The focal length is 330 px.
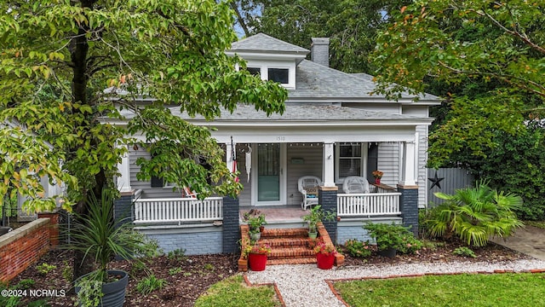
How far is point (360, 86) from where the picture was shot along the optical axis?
37.9 ft

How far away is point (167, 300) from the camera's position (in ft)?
18.2

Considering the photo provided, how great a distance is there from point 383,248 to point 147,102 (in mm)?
7863

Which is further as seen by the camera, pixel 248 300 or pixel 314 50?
pixel 314 50

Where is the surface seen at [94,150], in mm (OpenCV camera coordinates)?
(-2035, -34, 3734)

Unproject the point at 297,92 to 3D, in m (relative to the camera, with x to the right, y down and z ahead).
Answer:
(0.82, -2.00, 10.70)

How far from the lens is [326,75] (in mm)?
12164

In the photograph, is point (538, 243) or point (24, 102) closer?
point (24, 102)

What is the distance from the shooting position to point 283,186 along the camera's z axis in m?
10.7

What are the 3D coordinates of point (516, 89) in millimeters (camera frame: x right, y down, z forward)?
(3838, -1011, 5125)

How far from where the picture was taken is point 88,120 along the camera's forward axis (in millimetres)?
4379

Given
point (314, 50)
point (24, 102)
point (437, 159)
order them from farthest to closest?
point (314, 50) → point (437, 159) → point (24, 102)

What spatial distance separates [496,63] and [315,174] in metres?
6.79

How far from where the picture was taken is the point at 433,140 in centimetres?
1186

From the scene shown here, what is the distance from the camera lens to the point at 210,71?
3.31m

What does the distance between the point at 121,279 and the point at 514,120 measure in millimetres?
6754

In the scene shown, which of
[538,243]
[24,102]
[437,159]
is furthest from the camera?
[538,243]

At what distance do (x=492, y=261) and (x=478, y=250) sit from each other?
2.30 ft

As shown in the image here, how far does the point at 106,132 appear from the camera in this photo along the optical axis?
4.03 metres

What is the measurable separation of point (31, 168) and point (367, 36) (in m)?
19.2

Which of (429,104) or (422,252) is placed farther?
(429,104)

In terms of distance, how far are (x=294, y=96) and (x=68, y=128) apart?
7.64 metres

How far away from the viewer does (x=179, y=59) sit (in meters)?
3.47
